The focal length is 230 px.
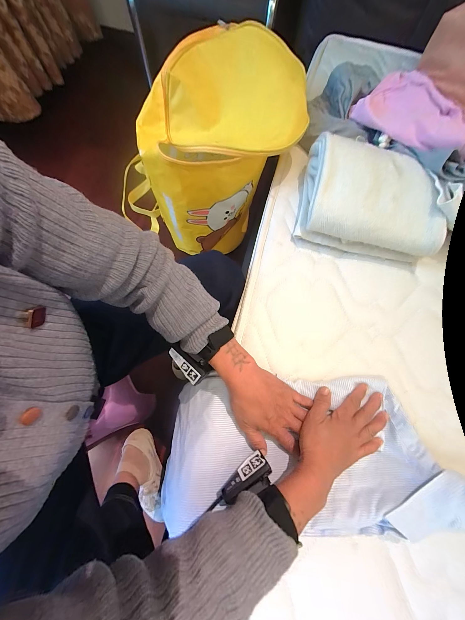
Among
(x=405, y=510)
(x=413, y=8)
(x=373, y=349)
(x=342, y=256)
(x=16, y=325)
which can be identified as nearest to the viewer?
(x=16, y=325)

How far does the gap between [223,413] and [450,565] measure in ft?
1.206

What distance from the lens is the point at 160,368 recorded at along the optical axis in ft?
2.558

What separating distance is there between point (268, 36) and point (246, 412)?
0.720 meters

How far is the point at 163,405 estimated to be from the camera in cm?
75.0

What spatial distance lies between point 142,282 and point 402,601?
0.528 m

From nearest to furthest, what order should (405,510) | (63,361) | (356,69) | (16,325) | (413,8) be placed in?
1. (16,325)
2. (63,361)
3. (405,510)
4. (356,69)
5. (413,8)

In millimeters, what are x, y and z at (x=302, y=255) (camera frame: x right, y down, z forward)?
(139, -108, 459)

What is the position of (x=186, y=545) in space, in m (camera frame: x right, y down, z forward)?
(-0.046, 0.236, 0.232)

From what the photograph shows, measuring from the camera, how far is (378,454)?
349mm

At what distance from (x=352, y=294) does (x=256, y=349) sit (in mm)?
219

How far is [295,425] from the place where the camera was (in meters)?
0.343

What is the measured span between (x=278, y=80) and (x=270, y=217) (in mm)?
262

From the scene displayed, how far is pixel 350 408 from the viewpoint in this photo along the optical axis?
346mm

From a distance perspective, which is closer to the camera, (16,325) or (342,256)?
(16,325)

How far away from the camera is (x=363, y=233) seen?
0.415 m

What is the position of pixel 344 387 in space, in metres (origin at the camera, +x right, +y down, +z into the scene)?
(0.178, 0.123, 0.367)

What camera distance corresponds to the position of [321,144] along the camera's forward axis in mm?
438

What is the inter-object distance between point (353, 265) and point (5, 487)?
1.814 ft

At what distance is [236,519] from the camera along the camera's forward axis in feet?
0.807

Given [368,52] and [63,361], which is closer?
[63,361]

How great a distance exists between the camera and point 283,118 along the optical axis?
1.594ft
